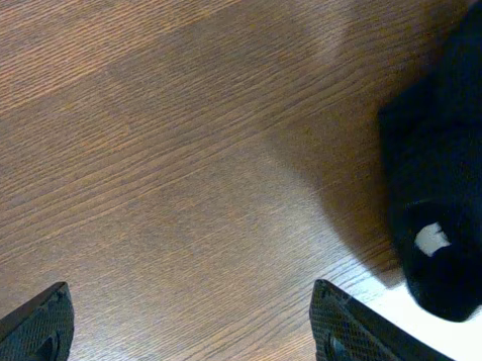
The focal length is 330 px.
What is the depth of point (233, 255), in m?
0.280
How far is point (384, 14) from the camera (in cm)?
26.6
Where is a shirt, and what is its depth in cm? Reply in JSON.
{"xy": [462, 152], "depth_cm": 24.4}
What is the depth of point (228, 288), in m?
0.283
